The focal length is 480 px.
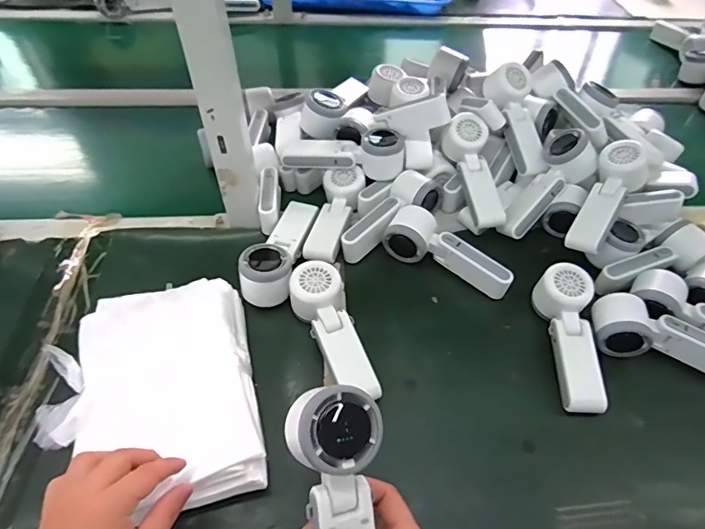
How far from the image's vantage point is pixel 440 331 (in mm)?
561

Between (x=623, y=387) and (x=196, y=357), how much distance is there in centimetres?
45.7

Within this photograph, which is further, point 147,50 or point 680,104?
point 147,50

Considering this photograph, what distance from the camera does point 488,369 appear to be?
522 millimetres

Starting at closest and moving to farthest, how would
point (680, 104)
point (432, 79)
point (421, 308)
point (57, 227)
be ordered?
point (421, 308) → point (57, 227) → point (432, 79) → point (680, 104)

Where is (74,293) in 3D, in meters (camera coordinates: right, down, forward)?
(-0.325, 0.034, 0.576)

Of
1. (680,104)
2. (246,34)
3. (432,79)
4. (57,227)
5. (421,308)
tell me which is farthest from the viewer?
(246,34)

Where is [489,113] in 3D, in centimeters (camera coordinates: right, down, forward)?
(18.8, -20.6, 64.1)

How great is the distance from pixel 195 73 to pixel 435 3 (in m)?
0.83

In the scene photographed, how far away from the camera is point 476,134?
0.64 meters

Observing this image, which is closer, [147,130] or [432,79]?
[432,79]

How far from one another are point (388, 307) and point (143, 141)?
1776 mm

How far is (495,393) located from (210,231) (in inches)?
16.03

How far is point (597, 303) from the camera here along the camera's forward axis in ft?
1.76

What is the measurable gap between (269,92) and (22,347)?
51.4 cm

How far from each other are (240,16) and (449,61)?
0.58 meters

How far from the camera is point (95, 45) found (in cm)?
116.5

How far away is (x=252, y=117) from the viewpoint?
0.77m

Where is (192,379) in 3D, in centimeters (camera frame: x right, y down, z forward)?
(-15.4, 11.2, 47.0)

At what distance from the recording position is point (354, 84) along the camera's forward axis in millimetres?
782

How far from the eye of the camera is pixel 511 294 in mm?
585

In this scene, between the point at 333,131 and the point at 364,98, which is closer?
the point at 333,131

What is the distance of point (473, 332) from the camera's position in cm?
55.8
